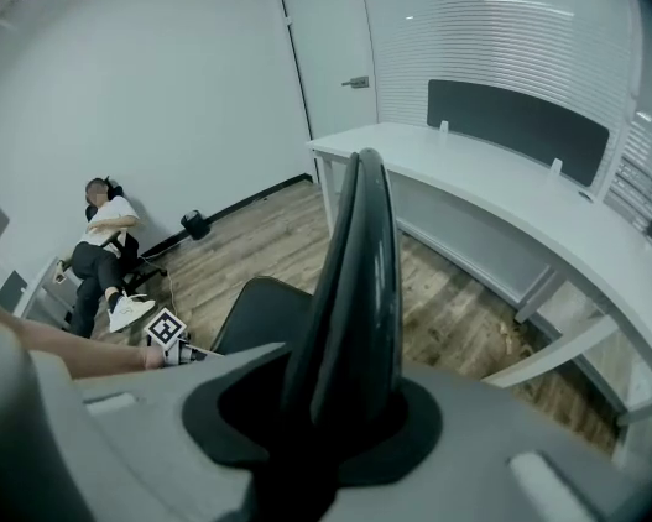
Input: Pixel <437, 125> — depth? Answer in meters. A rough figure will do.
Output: 0.73 m
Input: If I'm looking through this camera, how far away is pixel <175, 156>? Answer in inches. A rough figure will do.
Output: 51 in
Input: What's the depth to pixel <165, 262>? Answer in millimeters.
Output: 1562 mm
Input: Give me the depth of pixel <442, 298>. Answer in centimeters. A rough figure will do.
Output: 98 cm
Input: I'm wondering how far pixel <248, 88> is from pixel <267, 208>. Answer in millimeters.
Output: 1241 mm
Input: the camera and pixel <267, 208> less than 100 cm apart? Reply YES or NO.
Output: NO
